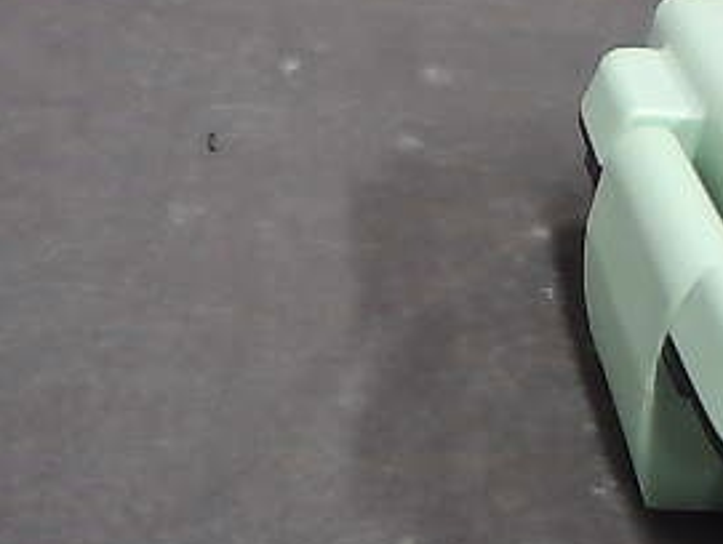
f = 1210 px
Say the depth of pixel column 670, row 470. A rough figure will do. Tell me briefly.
It's roughly 12 inches from the lens.
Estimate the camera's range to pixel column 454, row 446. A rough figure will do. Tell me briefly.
It's 13 inches away.
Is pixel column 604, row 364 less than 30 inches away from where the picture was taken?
Yes.
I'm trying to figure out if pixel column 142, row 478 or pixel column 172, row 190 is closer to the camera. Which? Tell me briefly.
Pixel column 142, row 478 is nearer.
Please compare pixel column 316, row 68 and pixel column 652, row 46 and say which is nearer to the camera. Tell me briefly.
It looks like pixel column 652, row 46 is nearer.
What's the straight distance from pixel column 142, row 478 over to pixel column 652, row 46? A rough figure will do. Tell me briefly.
About 8 inches apart.
